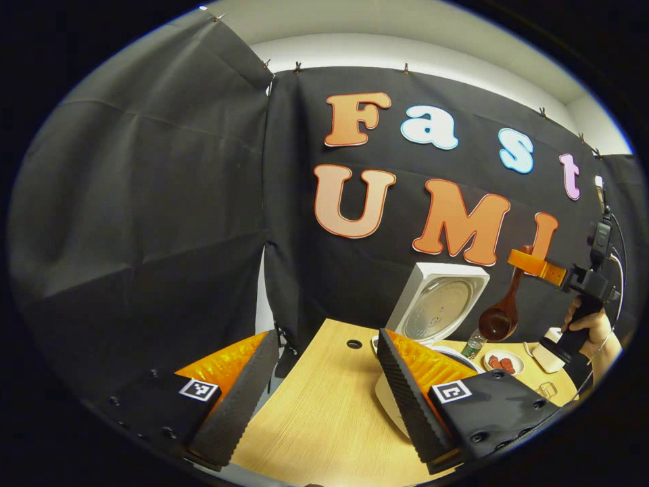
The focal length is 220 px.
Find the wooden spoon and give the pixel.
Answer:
[500,320]

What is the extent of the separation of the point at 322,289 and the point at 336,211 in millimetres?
397

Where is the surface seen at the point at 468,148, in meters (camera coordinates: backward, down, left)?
(-0.613, -0.413, -0.545)

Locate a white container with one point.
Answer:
[547, 354]

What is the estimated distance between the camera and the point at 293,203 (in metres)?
0.902

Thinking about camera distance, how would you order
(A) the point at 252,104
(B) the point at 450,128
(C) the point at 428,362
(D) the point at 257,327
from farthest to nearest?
1. (D) the point at 257,327
2. (A) the point at 252,104
3. (B) the point at 450,128
4. (C) the point at 428,362

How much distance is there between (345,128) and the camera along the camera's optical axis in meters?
0.751

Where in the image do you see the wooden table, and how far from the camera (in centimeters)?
(327,406), 36.9 centimeters

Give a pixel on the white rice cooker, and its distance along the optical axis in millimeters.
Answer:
[437,308], 403 millimeters

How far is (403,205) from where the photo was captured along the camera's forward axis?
2.403 feet

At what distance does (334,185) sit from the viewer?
32.09 inches

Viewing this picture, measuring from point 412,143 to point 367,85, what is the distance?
37.9 centimetres

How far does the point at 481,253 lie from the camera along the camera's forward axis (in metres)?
0.657

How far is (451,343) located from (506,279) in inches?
14.55

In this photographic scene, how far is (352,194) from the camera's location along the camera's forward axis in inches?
31.32

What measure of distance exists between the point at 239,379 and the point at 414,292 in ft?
1.136

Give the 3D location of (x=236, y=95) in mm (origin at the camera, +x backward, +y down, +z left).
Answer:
(-575, -633, 332)

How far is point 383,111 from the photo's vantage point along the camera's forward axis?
0.691 m

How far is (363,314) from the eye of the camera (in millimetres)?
878

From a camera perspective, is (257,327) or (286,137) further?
(257,327)

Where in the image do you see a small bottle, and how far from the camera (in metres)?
[472,343], 0.495 metres

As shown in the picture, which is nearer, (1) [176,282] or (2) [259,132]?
(1) [176,282]
